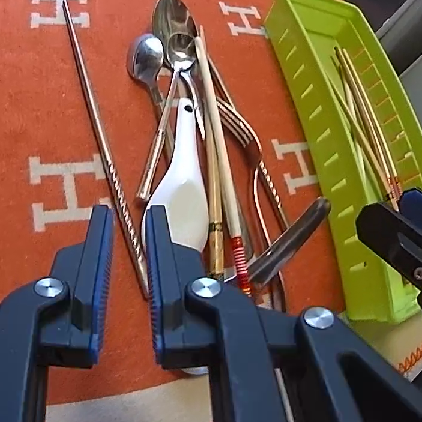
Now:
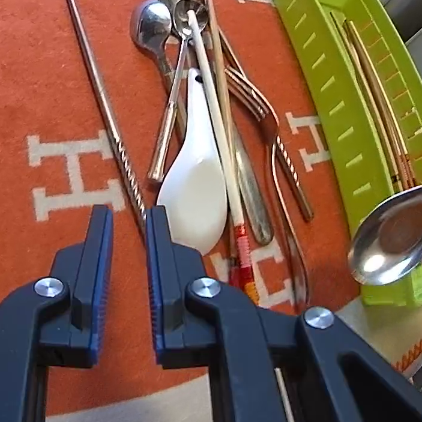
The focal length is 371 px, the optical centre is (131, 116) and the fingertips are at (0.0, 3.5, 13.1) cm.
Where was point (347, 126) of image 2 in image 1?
[332, 152]
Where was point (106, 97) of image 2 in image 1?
[101, 124]
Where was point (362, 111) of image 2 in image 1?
[346, 139]
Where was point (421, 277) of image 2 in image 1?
[403, 294]
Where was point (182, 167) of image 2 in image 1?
[167, 188]
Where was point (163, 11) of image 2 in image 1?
[157, 45]
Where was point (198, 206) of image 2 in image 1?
[182, 223]
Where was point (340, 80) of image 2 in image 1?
[326, 109]
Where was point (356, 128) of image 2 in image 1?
[341, 155]
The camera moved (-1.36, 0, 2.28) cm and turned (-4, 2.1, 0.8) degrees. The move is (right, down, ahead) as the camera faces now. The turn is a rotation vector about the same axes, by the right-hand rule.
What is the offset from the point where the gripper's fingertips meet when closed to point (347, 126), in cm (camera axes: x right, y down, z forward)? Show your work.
Match in image 1: (332, 152)
Lens distortion: too large to triangulate
Estimated depth ≈ 22.9 cm
Right of the camera ≈ 15.2 cm
Down from the camera ≈ 0.7 cm
Offset = (right, down, depth) - fingertips = (15.2, 0.7, 22.9) - (0.0, 3.5, 13.1) = (15.2, -2.8, 9.8) cm
Would the fingertips close on that exact spot? no
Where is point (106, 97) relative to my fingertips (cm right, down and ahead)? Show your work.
Match in image 1: (101, 124)
Lens distortion: small
Corrected for the turn = (101, 124) rotated by (4, -2.1, -0.8) degrees = (87, 99)
Shift in x = 87 - 106 = -19 px
Pixels from centre = 87 - 131 = -44 px
Depth = (focal length · move right - pixels from centre · move ahead) / shift = (371 · (-1.36) - (-44) · 2.28) / (-19) = (-504.56 - (-100.32)) / (-19) = -404.24 / (-19) = 21.3 cm
Right of the camera = (x - centre x) · depth / focal length = (106 - 131) · 21.3 / 371 = -1.4 cm
Down from the camera = (y - centre y) · depth / focal length = (97 - 116) · 21.3 / 371 = -1.1 cm
Offset = (right, down, depth) - fingertips = (-1.4, -1.1, 21.3) - (0.0, 3.5, 13.1) = (-1.4, -4.6, 8.2) cm
Would the fingertips close on that exact spot? no
